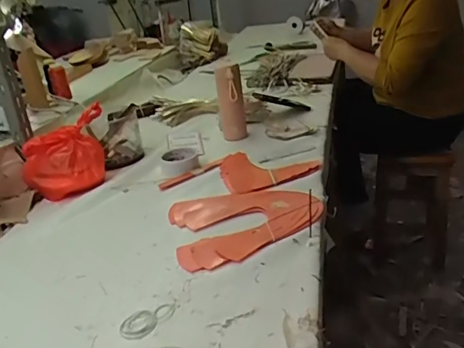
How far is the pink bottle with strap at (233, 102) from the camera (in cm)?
124.6
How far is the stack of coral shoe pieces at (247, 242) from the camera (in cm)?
85.8
